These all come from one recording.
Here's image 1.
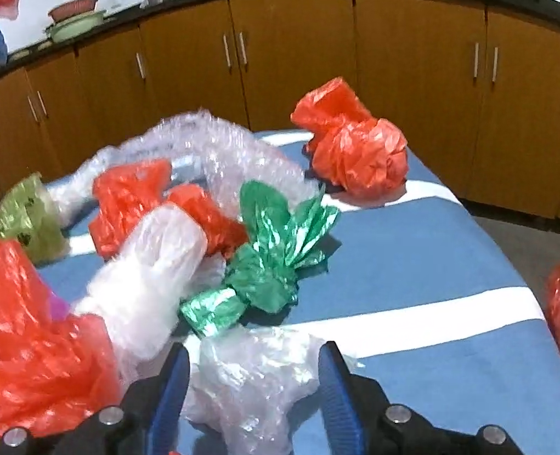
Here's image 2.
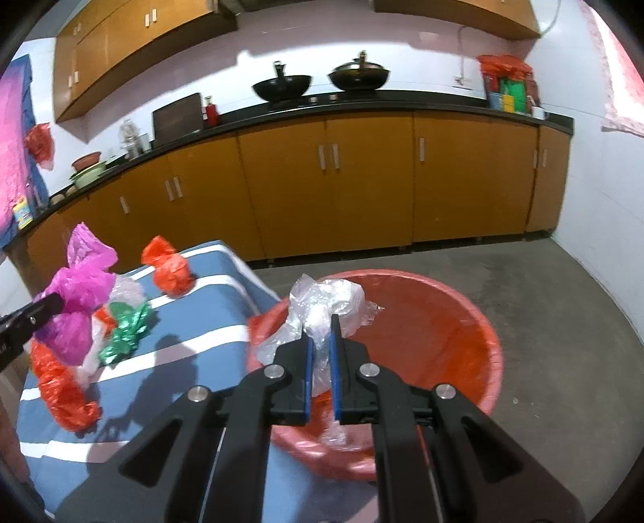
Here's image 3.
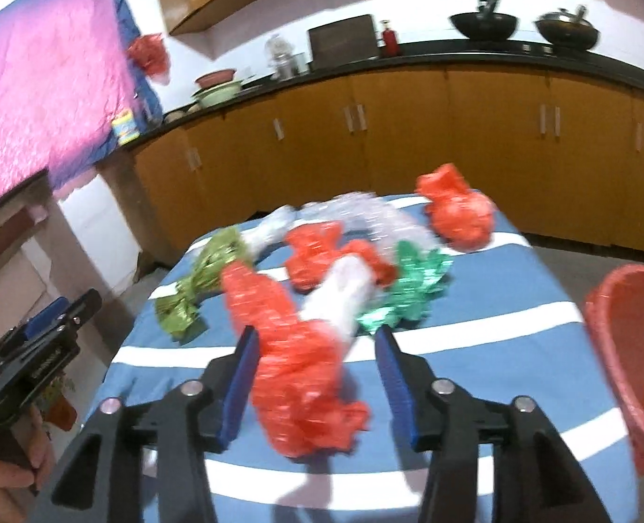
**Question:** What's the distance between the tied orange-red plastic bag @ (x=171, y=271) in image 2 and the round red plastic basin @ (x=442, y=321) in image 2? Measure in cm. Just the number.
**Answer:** 41.0

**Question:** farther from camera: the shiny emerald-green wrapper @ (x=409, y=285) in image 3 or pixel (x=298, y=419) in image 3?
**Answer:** shiny emerald-green wrapper @ (x=409, y=285) in image 3

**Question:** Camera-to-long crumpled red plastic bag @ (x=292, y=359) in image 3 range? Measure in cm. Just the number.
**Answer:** 16.6

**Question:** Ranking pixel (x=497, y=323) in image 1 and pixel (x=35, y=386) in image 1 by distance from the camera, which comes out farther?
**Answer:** pixel (x=497, y=323) in image 1

